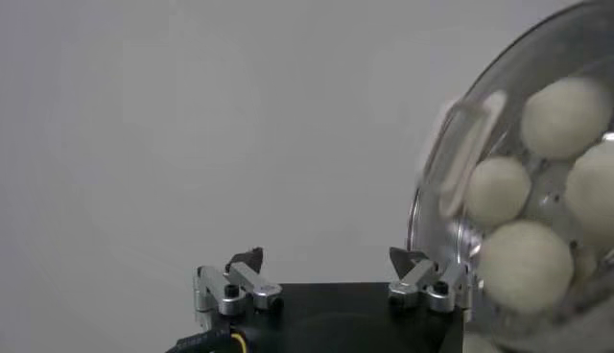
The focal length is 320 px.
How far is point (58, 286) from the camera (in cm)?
61.2
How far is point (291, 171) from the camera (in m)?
0.593
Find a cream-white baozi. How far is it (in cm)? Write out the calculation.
Position in the image: (525, 269)
Endpoints: (492, 299), (557, 235)
Apparent size = sqrt((557 - 492)^2 + (299 - 235)^2) = 91 px
Real size: about 7.6 cm
Distance from the camera = focal length * real size / apparent size = 320 * 7.6 / 91 = 26.7 cm
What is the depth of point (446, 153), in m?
0.398
